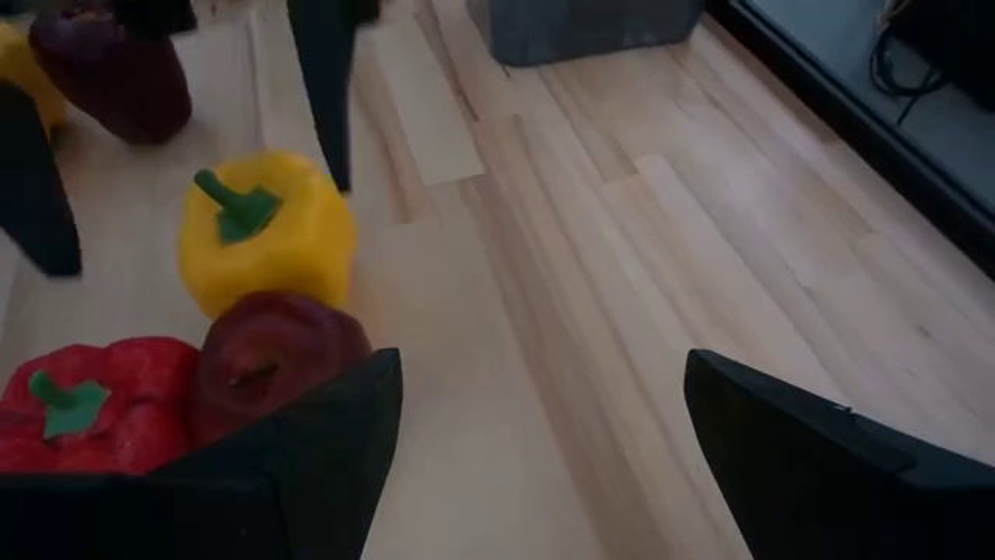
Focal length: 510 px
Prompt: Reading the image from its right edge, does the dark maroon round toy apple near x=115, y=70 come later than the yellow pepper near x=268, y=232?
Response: yes

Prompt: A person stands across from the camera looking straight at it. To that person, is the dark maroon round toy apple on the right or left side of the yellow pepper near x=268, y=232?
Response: right

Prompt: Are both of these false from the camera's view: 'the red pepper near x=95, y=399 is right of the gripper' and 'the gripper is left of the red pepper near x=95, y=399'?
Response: yes

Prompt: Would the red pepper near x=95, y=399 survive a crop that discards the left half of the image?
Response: no

